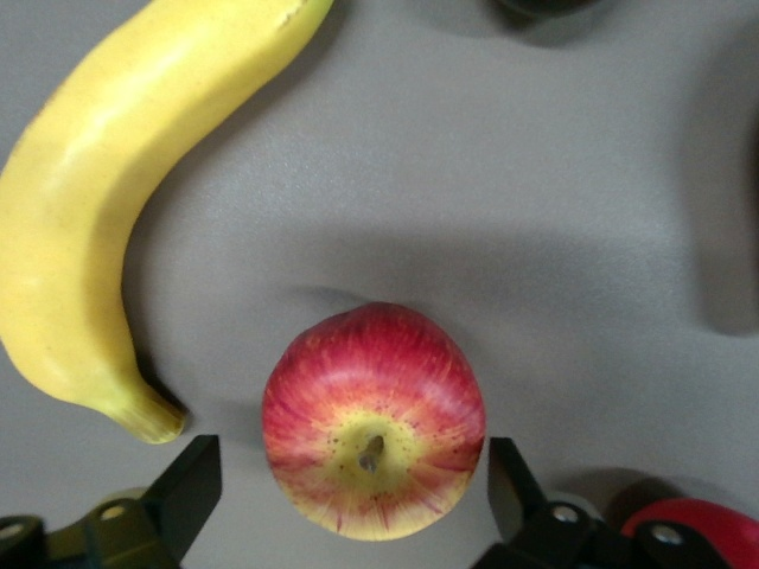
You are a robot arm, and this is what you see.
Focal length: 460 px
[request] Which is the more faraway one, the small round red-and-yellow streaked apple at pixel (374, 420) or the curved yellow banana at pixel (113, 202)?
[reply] curved yellow banana
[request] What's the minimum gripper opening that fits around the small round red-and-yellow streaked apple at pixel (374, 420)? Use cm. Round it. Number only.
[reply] 7
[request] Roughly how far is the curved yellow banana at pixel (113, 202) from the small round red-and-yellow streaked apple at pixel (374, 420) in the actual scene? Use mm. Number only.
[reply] 114
